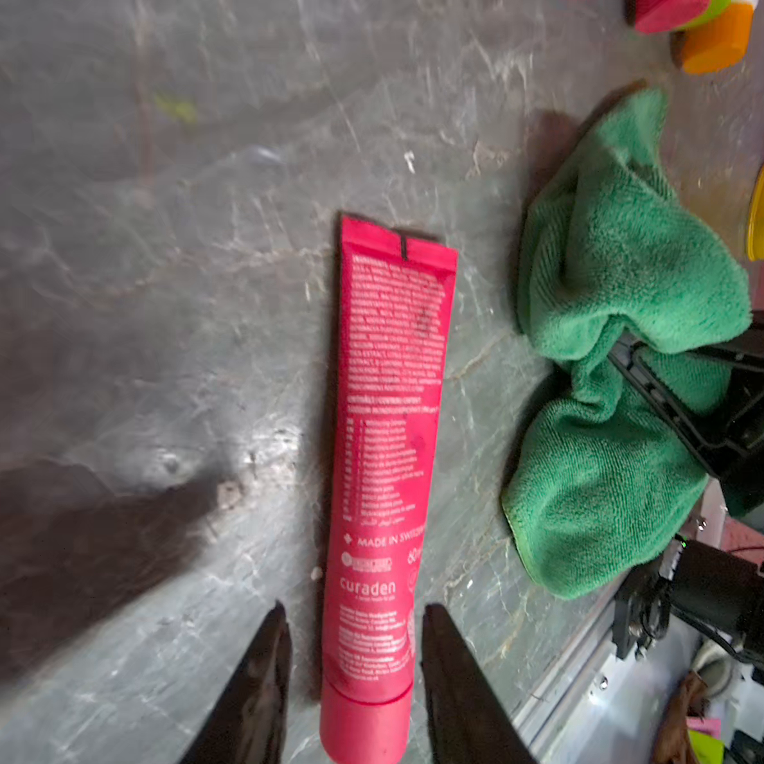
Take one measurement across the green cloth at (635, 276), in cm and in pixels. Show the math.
Actual size ≈ 21.8 cm
Edge pixels: (612, 577), (650, 89)
Size in the image = √((650 - 612)² + (577 - 89)²) = 489 px
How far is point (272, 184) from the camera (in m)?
0.104
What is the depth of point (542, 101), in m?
0.168
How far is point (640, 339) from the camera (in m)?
0.195
